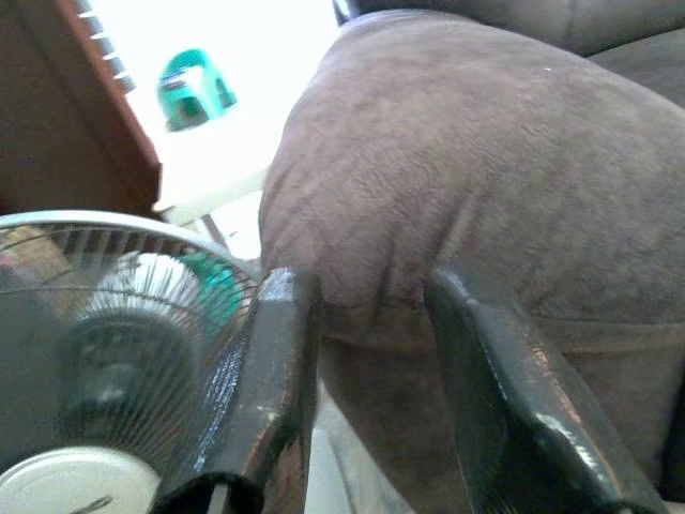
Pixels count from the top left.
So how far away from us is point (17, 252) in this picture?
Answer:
258 mm.
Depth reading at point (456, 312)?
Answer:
77 mm.
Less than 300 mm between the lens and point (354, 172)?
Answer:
Yep.
